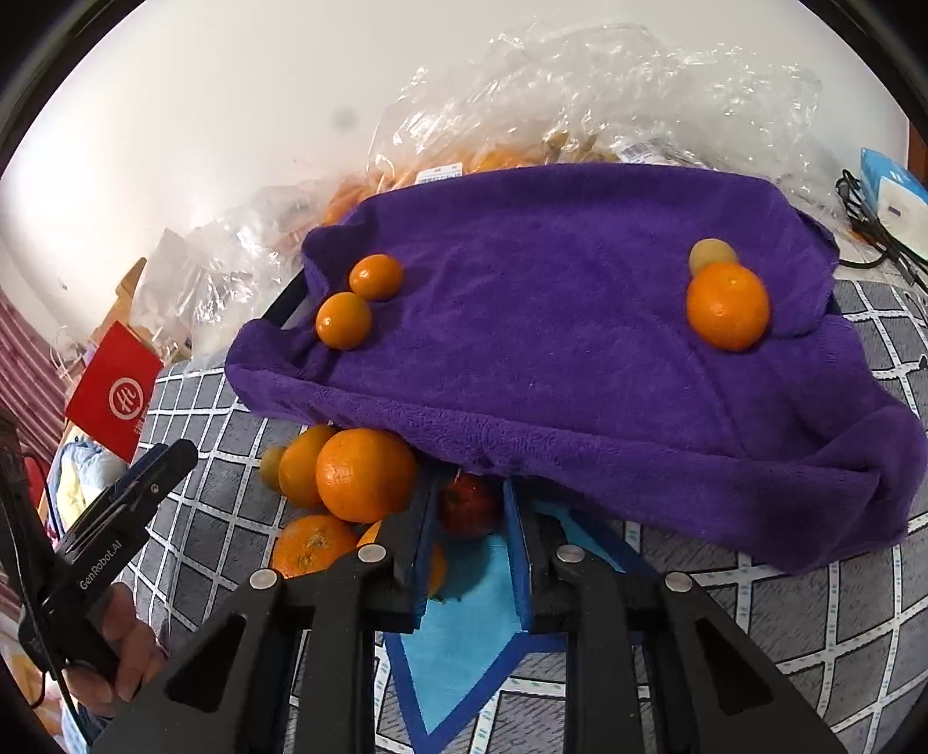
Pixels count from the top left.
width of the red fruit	0.021 metres.
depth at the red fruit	0.114 metres.
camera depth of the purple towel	0.163 metres.
